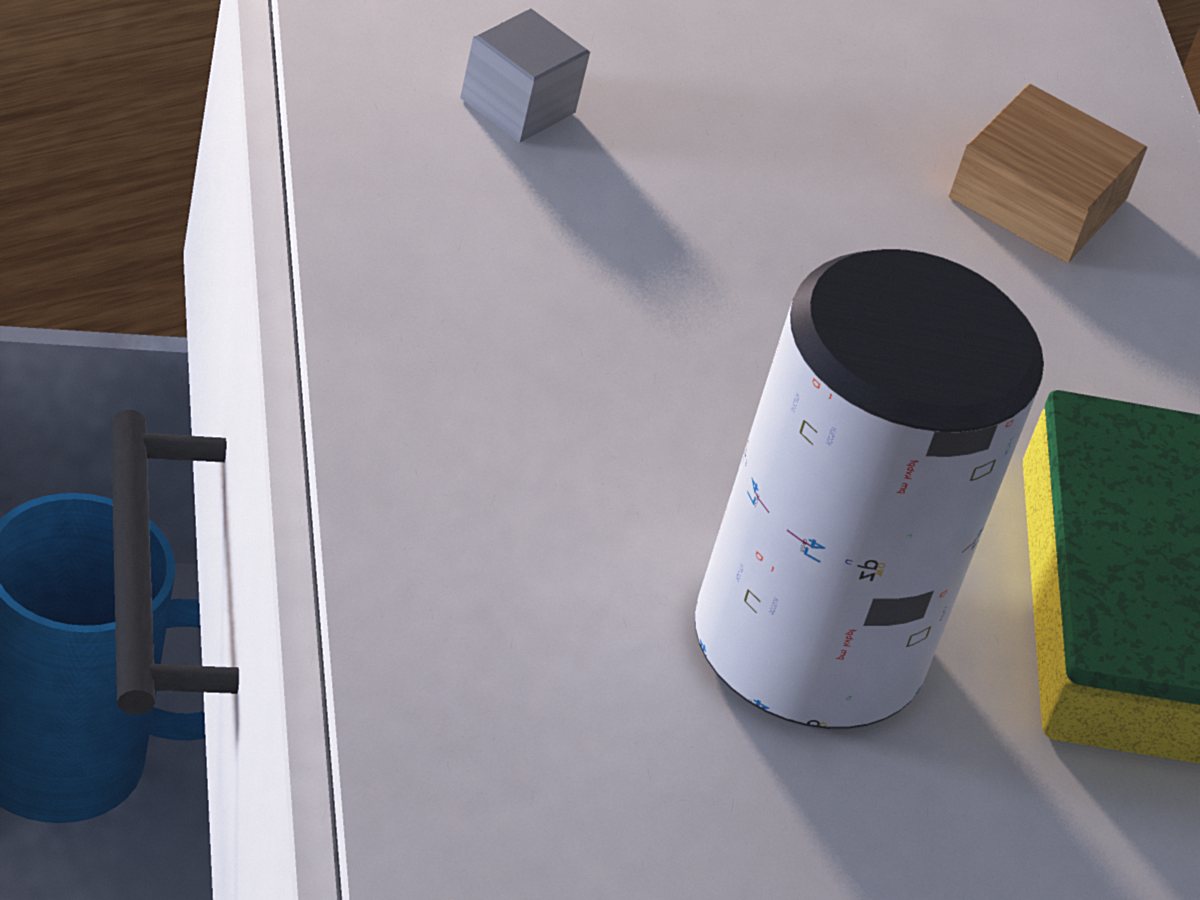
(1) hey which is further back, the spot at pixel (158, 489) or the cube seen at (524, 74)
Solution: The spot at pixel (158, 489).
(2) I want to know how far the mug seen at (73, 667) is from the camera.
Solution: Around 1180 millimeters.
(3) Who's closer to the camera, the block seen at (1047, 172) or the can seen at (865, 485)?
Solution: The can.
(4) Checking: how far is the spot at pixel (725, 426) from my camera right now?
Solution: Around 1005 millimeters.
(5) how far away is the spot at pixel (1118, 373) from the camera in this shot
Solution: Around 1057 millimeters.
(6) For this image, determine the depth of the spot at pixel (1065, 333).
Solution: Around 1066 millimeters.
